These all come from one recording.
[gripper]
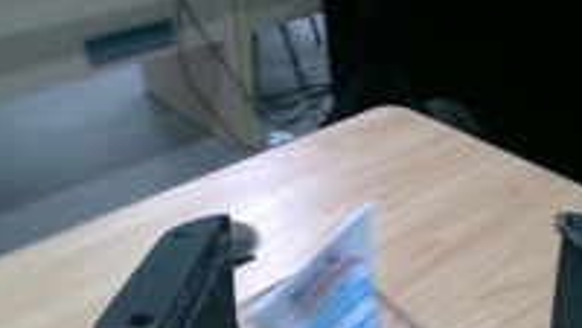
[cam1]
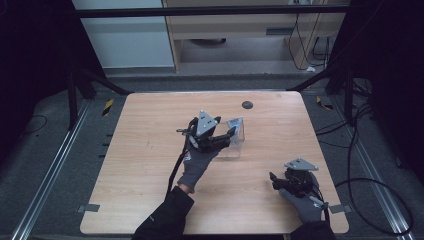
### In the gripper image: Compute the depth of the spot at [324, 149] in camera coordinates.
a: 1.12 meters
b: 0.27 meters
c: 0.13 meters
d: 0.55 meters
d

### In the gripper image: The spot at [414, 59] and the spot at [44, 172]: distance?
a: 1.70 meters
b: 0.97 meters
b

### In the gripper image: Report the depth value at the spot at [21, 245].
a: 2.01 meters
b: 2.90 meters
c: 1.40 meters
c

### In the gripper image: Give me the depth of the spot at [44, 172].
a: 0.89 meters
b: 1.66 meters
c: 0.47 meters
b

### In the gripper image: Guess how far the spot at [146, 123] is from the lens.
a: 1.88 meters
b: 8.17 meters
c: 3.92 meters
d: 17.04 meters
a

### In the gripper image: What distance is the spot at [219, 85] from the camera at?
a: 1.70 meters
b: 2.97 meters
a

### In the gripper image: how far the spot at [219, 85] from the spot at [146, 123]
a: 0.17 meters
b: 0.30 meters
b

